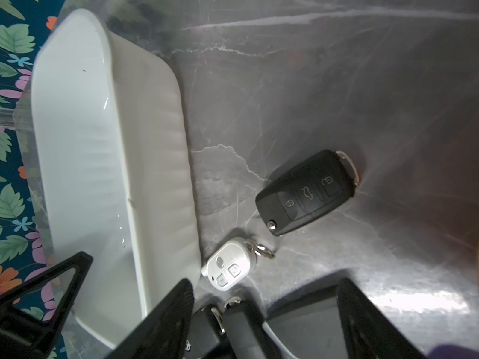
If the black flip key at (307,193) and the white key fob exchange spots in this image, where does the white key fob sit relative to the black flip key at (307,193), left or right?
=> right
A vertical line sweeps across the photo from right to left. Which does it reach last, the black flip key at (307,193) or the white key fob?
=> the white key fob
